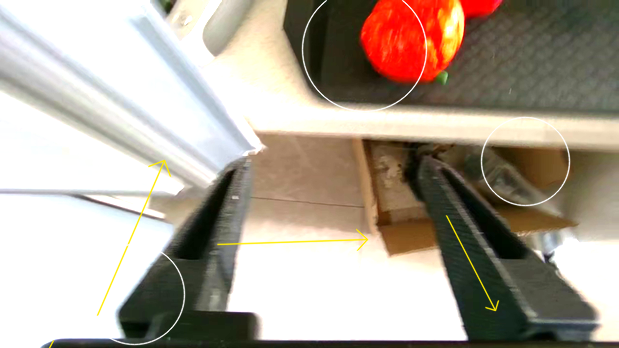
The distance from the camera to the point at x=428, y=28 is 8.8 inches.
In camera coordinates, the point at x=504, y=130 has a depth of 10.7 inches.
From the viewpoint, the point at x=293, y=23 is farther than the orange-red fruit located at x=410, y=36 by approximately 2.7 inches.
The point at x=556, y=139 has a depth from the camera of 10.6 inches.
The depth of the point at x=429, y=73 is 9.7 inches.
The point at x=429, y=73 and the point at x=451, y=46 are 1.0 inches apart.
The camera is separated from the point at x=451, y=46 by 9.1 inches.
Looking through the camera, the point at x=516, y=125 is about 10.6 inches away.
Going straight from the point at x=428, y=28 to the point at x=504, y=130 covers 4.7 inches.
